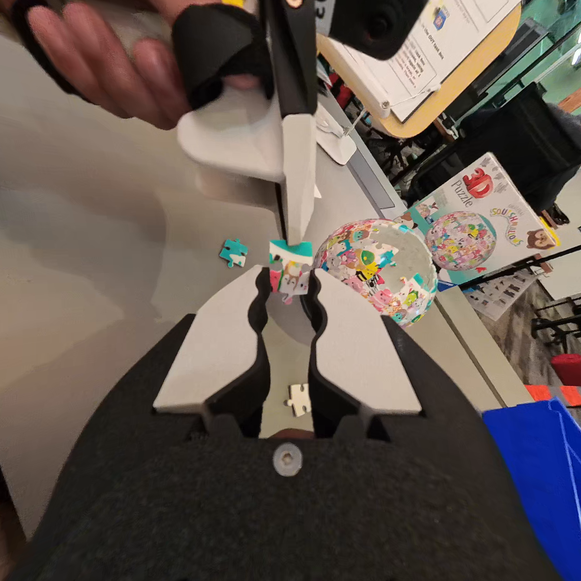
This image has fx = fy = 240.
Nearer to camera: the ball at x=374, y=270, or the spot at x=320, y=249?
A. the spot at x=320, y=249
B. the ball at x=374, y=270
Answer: B
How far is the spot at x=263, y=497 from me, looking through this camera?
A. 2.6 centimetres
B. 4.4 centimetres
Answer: B
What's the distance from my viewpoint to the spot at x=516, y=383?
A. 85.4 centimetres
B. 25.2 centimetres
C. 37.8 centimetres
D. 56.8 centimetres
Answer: D
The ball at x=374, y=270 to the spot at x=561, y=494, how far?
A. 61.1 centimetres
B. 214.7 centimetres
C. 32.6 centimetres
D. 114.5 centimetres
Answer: C
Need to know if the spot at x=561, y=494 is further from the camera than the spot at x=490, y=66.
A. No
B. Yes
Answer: A
